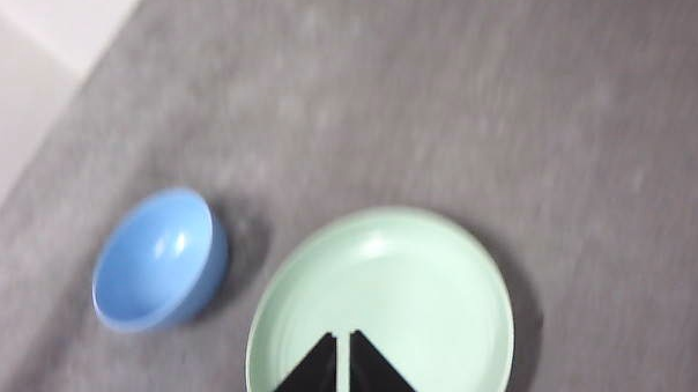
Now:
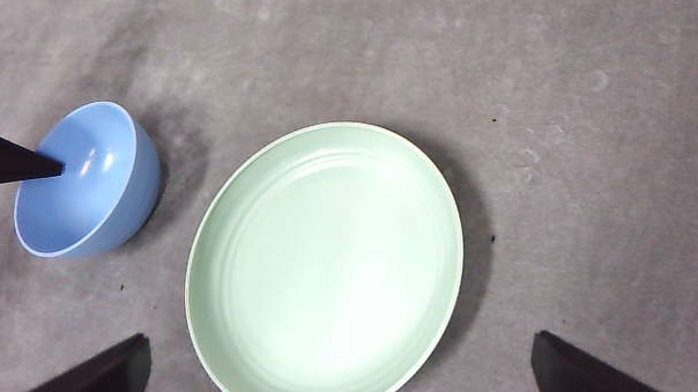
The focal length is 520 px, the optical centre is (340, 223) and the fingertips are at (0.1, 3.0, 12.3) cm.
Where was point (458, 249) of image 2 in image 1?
[508, 327]
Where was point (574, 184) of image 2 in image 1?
[617, 272]
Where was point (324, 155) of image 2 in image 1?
[376, 242]
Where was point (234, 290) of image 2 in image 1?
[290, 365]
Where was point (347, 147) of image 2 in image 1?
[398, 235]
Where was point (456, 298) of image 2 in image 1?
[509, 373]
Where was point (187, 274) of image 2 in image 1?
[248, 348]
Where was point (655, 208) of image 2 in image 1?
[697, 295]
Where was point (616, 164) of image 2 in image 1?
[656, 255]
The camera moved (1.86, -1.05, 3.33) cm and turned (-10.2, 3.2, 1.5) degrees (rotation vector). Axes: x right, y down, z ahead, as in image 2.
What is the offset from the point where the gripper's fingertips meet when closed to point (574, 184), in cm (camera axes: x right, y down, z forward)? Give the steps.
Same point in image 1: (617, 272)
Lens distortion: small
Without the rotation = (617, 272) rotated by (10.2, -3.2, -1.5) degrees = (581, 172)
Parallax in y = 172 − 184 = -12 px
Pixels from centre = 172 − 223 = -51 px
Depth = (focal length × move down − pixels from centre × move ahead) / parallax = (520 × (-1.05) − (-51) × 3.33) / (-12) = (-546 − (-169.83)) / (-12) = -376.17 / (-12) = 31.3 cm
Right of the camera = (x − centre x) × depth / focal length = (574 − 340) × 31.3 / 520 = 14.1 cm
Down from the camera = (y − centre y) × depth / focal length = (184 − 223) × 31.3 / 520 = -2.3 cm
From the fingertips = (right, down, depth) − fingertips = (14.1, -2.3, 31.3) − (0.1, 3.0, 12.3) = (14.0, -5.3, 19.0) cm
If I closed now, would that point be between the fingertips? no
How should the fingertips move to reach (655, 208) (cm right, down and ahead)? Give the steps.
Same point in image 1: (697, 295)
Lens distortion: small
Without the rotation = (697, 295) rotated by (10.2, -3.2, -1.5) degrees = (654, 192)
Parallax in y = 192 − 208 = -16 px
Pixels from centre = 192 − 223 = -31 px
Depth = (focal length × move down − pixels from centre × move ahead) / parallax = (520 × (-1.05) − (-31) × 3.33) / (-16) = (-546 − (-103.23)) / (-16) = -442.77 / (-16) = 27.7 cm
Right of the camera ≈ 16.6 cm
Down from the camera ≈ -0.8 cm
From the fingertips = (right, down, depth) − fingertips = (16.6, -0.8, 27.7) − (0.1, 3.0, 12.3) = (16.5, -3.8, 15.4) cm
If I closed now, would that point be between the fingertips? no
